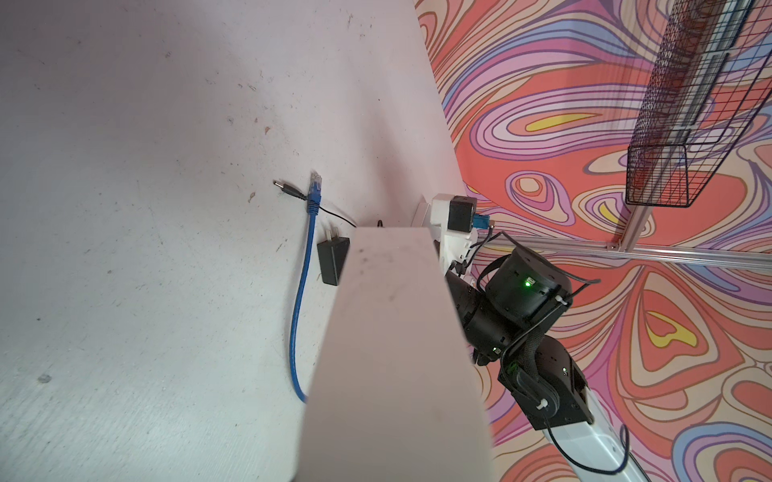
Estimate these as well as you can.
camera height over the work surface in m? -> 0.248 metres.
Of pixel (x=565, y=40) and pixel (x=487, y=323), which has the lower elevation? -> Pixel (x=487, y=323).
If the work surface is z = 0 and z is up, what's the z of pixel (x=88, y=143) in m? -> 0.000 metres.
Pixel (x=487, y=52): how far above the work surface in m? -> 0.102 metres.
